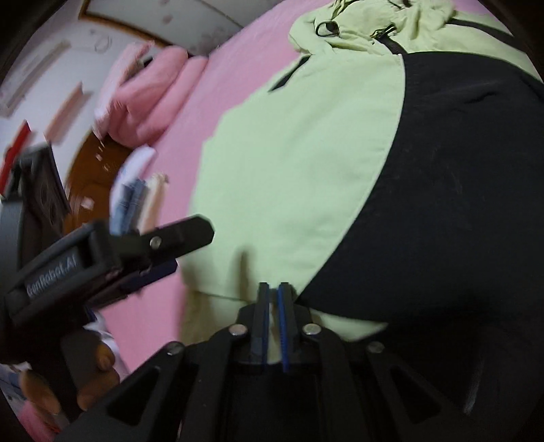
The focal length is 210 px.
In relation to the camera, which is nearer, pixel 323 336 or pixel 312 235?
pixel 323 336

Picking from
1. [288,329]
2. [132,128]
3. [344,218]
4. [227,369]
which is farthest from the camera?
[132,128]

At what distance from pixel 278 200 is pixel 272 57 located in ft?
1.12

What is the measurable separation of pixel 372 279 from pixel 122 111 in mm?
1195

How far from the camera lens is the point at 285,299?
0.330 ft

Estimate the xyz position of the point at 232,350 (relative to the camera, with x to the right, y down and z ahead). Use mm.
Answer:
(-14, 42, 64)

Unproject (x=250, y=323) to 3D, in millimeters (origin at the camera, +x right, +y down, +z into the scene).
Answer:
(-9, 40, 83)

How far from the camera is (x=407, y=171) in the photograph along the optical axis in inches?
3.40

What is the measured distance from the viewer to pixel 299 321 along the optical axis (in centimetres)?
8.5

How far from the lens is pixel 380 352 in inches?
2.26

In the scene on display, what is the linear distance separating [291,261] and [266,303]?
0.03 m

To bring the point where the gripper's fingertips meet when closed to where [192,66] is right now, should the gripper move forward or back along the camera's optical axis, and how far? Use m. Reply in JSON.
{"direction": "forward", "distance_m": 0.709}

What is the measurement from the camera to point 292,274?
11.9 centimetres

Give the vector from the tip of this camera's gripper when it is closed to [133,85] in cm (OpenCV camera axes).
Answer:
(-69.3, -76.8, 53.7)

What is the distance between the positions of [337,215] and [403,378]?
0.09 m

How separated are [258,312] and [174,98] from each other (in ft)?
3.69

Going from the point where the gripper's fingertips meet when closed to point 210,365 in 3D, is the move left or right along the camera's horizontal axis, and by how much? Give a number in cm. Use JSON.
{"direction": "left", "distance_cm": 2.0}

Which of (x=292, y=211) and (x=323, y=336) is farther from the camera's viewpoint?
(x=292, y=211)

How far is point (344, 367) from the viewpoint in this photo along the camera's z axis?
0.05m

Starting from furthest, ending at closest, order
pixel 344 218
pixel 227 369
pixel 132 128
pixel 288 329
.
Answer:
pixel 132 128, pixel 344 218, pixel 288 329, pixel 227 369

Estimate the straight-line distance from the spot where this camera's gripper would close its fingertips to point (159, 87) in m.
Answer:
1.14

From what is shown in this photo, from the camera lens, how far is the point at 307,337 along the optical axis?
0.230ft

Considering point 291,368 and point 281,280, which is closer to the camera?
point 291,368

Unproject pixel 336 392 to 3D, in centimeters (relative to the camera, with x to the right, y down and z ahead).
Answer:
(1.8, 4.4, 4.2)

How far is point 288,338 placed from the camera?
7.3 centimetres

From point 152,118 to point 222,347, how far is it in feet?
3.68

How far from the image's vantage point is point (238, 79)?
0.36m
